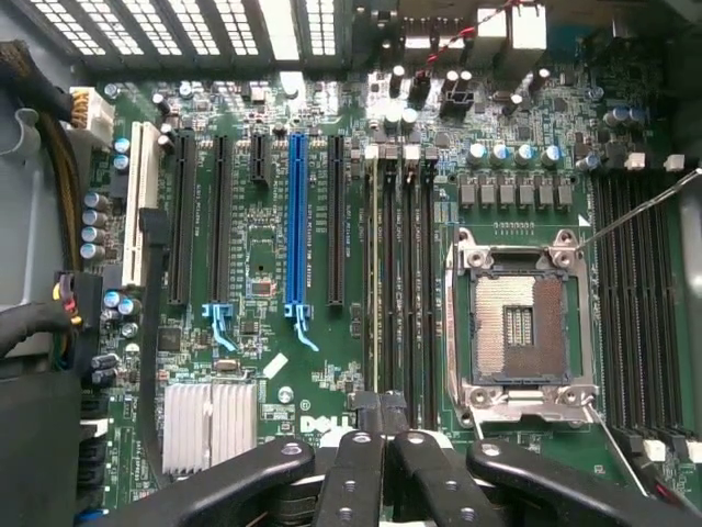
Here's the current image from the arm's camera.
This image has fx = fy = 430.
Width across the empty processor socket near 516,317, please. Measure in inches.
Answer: 1.9in
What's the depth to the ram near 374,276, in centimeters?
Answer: 22.6cm
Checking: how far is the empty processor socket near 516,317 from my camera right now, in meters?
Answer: 0.225m
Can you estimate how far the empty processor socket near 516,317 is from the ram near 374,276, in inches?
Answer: 3.0in
